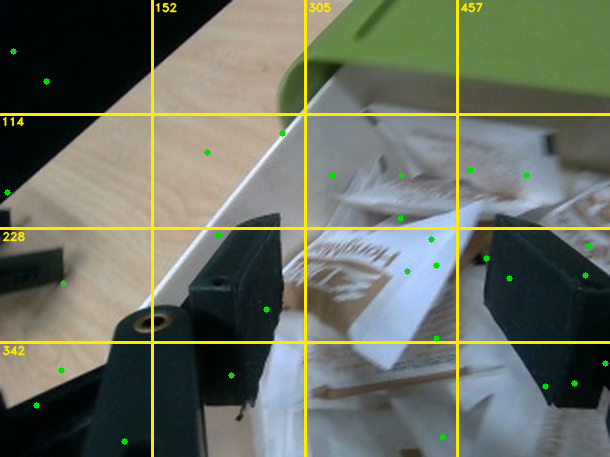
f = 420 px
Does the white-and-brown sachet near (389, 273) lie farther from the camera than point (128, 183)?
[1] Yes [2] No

[2]

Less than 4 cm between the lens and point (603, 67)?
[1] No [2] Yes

[1]

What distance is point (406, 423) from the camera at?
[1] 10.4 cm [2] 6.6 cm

[1]

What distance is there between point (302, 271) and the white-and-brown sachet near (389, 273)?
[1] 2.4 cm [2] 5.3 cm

[1]

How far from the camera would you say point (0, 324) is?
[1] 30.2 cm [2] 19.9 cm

[1]

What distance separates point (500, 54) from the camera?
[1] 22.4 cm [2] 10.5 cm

[2]

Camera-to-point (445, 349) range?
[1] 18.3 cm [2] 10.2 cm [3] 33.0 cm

[2]

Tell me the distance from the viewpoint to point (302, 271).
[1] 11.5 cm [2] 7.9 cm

[1]

